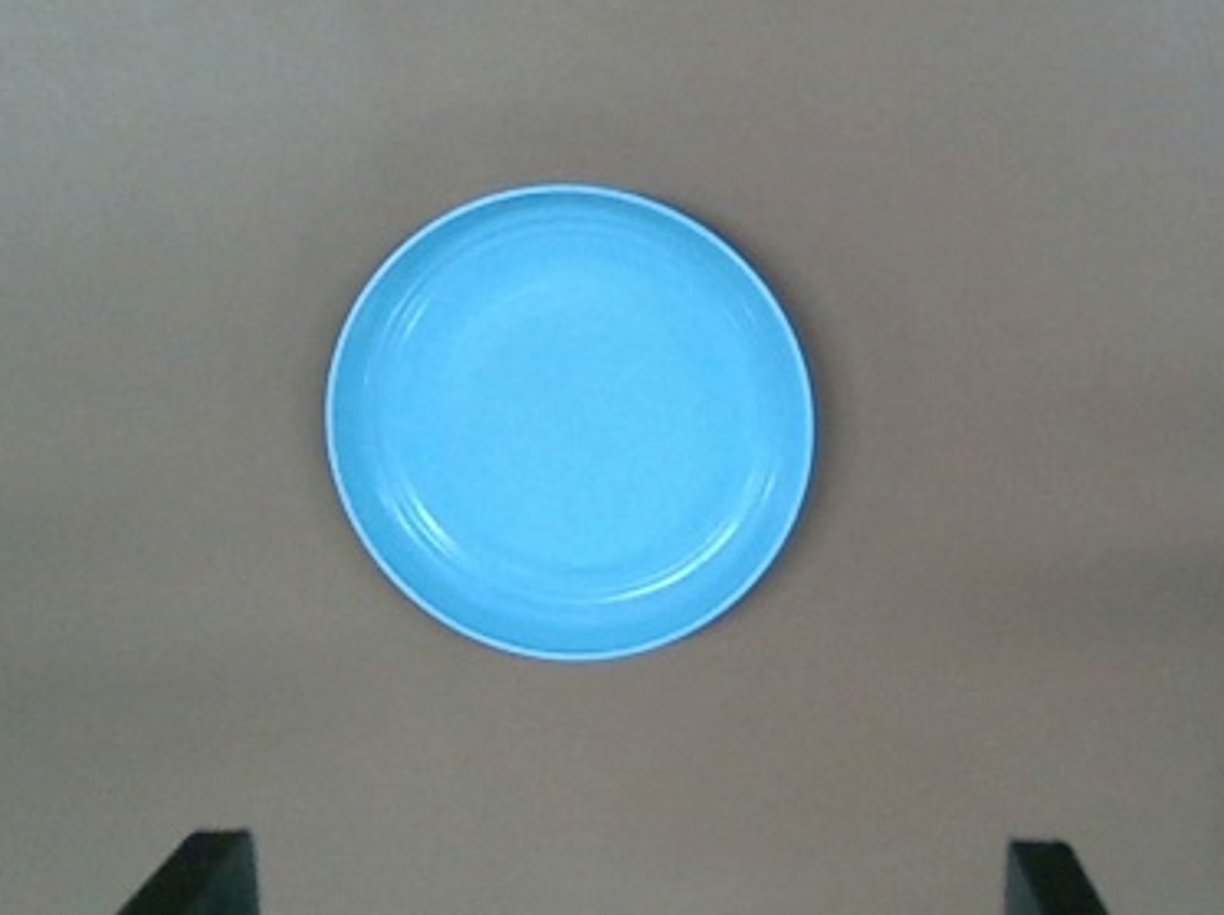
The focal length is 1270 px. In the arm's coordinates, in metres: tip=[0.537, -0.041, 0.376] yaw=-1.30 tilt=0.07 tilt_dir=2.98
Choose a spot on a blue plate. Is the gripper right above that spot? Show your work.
Blue plate: at (569, 401)
Where the gripper would land: (716, 394)
Error right in the picture ~ -0.062 m
Error up in the picture ~ -0.003 m
Picture right, in the arm's axes = (cos(yaw), sin(yaw)) = (cos(-1.30), sin(-1.30)) = (0.267, -0.964)
Picture up, in the arm's axes = (-sin(yaw), cos(yaw)) = (0.964, 0.267)
Move = error right * picture right + error up * picture up = -0.062 * (0.267, -0.964) + (-0.003) * (0.964, 0.267) = (-0.019, 0.059) m
Goal = tip + move = (0.537, -0.041) + (-0.019, 0.059) = (0.518, 0.018) m
Length of the move = sqrt((-0.019)**2 + 0.059**2) = 0.062 m
Lined up (within 0.02 m)? 0.062 >= 0.02, so no
